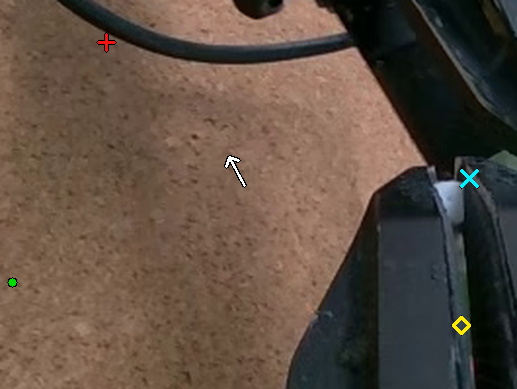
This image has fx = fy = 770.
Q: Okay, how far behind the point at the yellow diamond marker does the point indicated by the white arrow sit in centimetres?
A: 16.0 centimeters.
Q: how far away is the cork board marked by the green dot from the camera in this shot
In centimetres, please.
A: 16.7 centimeters.
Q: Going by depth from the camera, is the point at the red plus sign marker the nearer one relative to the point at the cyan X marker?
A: Nope.
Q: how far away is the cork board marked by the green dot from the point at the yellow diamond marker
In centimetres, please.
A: 12.0 centimeters.
